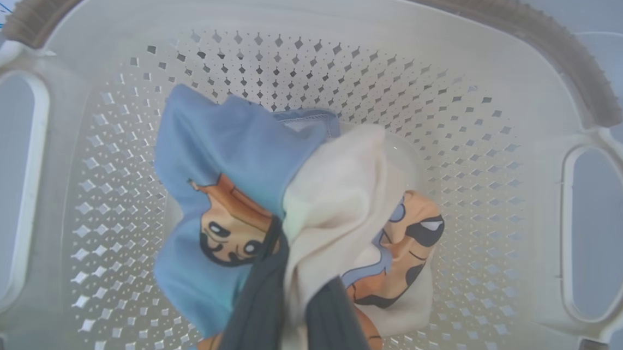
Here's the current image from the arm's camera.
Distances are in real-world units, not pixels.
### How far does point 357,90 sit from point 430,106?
Approximately 0.056 m.

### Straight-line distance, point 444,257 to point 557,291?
My estimate is 0.077 m.

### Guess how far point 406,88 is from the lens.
0.200 m or so.

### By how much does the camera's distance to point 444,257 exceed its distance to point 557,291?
Around 0.073 m deeper.

